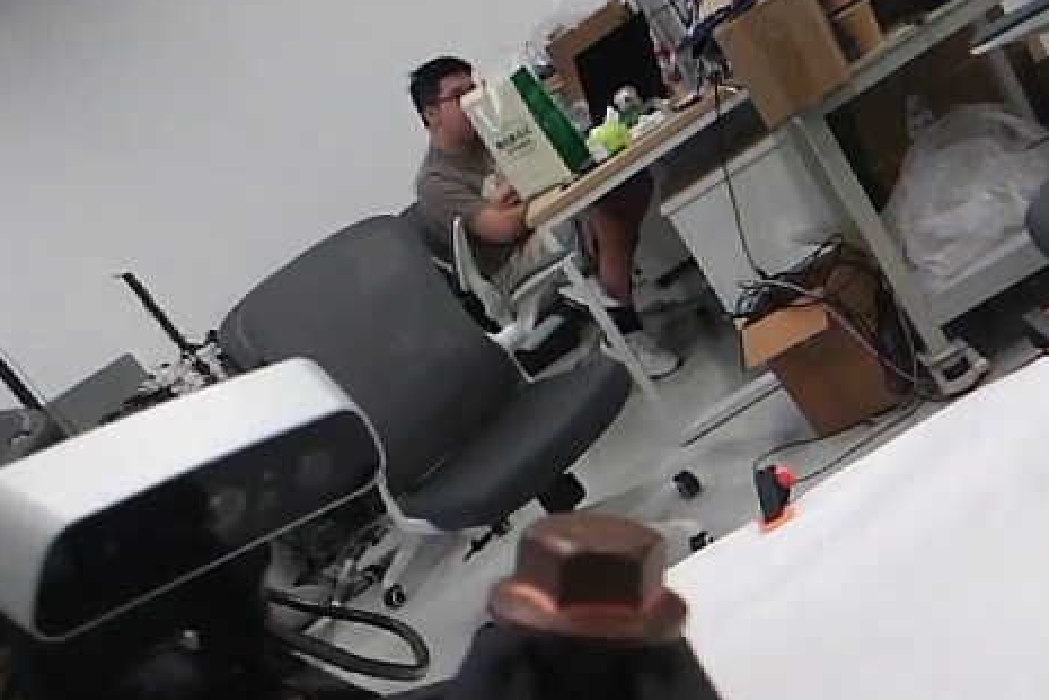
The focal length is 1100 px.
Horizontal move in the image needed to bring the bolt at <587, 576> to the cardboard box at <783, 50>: right.
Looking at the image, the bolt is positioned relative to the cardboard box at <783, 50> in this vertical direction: down.
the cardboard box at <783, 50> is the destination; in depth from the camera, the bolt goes farther
